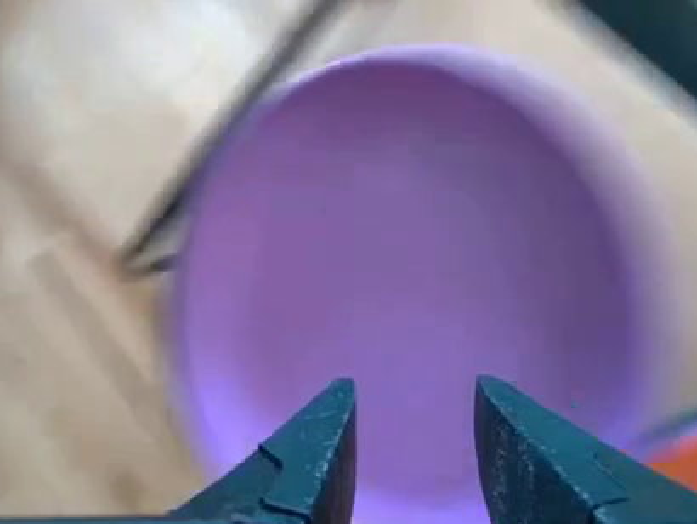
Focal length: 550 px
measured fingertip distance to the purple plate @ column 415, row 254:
118mm
